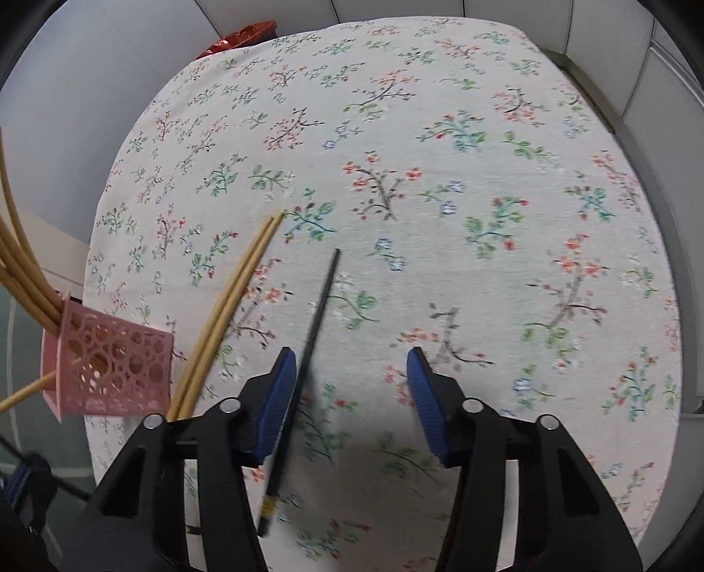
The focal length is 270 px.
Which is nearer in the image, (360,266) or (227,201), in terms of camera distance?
(360,266)

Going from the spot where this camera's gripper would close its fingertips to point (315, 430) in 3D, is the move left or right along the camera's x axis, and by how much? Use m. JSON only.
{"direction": "left", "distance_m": 0.021}

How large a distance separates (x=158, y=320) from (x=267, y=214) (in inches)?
5.20

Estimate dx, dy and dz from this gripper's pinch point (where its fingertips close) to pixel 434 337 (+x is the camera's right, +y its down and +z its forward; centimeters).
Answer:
(4.1, -1.1, 0.3)

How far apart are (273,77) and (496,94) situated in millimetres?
249

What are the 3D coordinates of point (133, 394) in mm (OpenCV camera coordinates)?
(-151, 74, 130)

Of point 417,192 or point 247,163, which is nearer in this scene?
point 417,192

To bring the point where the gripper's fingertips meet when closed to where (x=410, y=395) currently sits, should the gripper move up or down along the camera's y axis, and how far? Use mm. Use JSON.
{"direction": "down", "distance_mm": 18}

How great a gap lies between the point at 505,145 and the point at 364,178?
0.351 ft

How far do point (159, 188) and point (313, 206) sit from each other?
0.213 m

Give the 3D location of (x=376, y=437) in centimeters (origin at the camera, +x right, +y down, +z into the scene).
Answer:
(1.3, 7.7, 12.5)

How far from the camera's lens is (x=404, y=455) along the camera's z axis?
0.118 m

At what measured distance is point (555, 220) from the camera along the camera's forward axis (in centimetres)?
13.0

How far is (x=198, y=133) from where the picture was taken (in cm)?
24.8

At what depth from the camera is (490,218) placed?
142 millimetres

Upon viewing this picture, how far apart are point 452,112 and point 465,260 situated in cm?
12.5

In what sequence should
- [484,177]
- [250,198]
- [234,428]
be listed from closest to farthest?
[234,428]
[484,177]
[250,198]

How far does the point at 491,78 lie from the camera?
6.70 inches

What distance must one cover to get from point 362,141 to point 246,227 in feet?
0.349

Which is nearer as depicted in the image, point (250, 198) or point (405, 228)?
point (405, 228)

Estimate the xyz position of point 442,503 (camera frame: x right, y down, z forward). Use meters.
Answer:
(0.048, 0.114, 0.103)

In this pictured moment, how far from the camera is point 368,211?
16.3cm

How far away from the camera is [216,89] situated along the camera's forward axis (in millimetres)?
276

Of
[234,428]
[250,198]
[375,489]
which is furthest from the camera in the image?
[250,198]

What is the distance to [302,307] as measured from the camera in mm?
156

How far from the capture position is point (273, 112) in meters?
0.219

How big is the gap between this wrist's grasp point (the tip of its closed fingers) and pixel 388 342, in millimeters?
21
